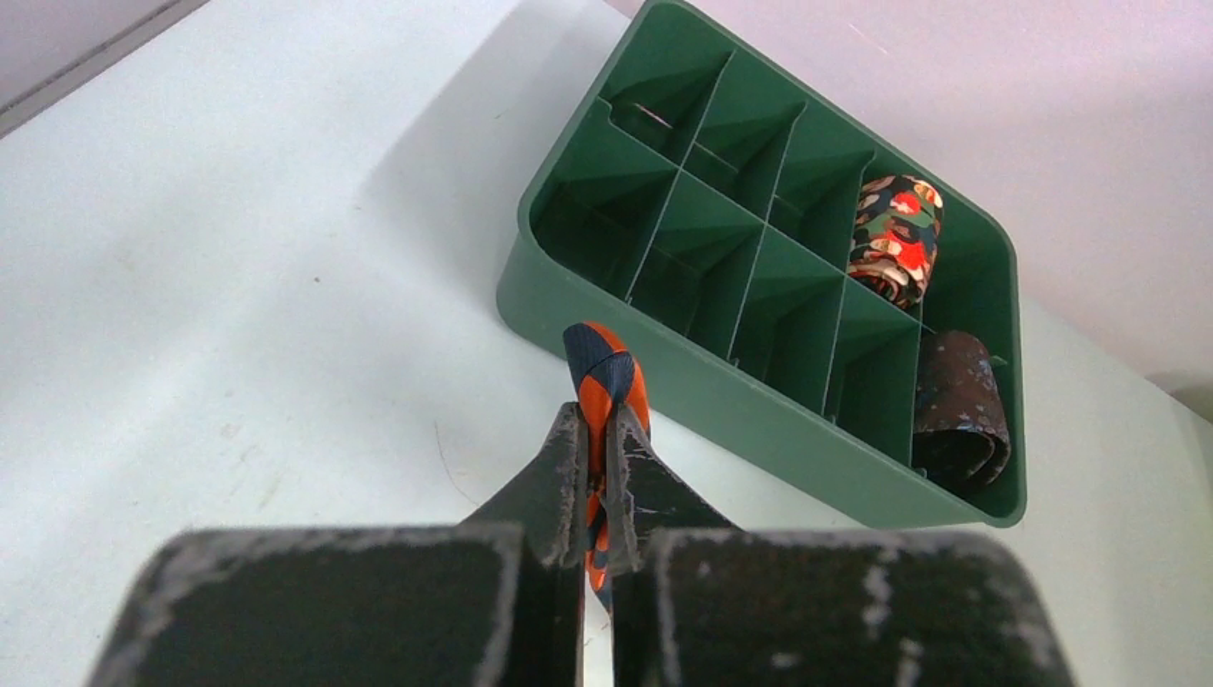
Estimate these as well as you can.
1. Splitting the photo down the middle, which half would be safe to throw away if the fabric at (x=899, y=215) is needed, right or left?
Left
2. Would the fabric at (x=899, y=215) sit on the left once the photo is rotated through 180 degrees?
Yes
